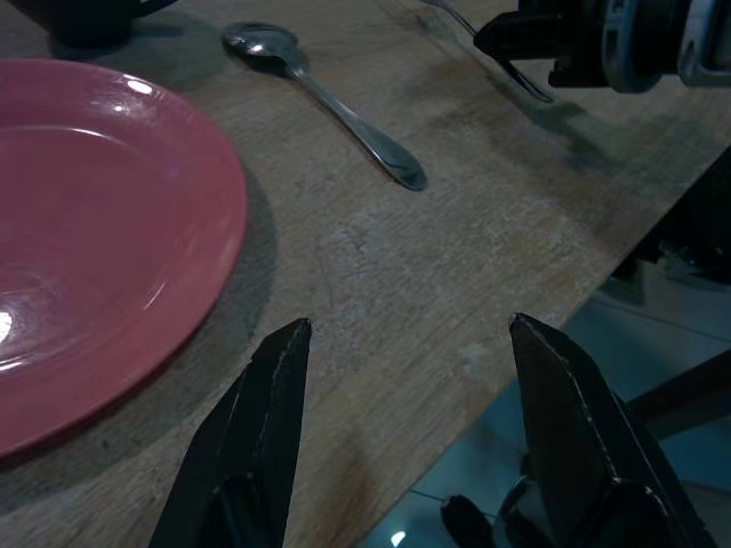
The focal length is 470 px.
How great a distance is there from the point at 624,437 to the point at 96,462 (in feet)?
0.54

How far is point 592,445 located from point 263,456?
0.05 meters

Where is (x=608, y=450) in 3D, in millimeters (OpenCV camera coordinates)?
(36, 28, 71)

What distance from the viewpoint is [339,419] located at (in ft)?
0.59

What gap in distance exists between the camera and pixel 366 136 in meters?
0.28

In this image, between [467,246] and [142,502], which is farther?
[467,246]

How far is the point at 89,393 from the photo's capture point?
0.520ft

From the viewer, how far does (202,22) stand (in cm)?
32.9

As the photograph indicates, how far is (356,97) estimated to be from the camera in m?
0.30

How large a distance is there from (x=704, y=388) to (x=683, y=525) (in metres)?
0.54

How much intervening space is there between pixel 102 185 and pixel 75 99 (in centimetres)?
5.9

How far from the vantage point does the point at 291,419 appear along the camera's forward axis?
0.09 metres

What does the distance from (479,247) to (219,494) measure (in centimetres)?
20.2

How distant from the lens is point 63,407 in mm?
154

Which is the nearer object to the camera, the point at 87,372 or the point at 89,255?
the point at 87,372

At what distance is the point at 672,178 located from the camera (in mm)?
307

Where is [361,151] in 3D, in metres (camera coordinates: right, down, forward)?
(-0.006, -0.070, 0.275)

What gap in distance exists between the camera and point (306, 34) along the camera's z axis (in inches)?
13.43

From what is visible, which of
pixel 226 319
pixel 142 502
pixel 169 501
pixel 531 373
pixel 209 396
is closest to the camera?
pixel 169 501

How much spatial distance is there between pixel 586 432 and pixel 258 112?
26.0 cm

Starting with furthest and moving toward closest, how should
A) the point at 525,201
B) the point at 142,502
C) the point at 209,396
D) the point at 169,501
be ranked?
the point at 525,201 → the point at 209,396 → the point at 142,502 → the point at 169,501

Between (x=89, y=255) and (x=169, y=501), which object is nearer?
(x=169, y=501)

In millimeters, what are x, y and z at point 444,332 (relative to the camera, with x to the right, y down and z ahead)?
(33, 29, 211)
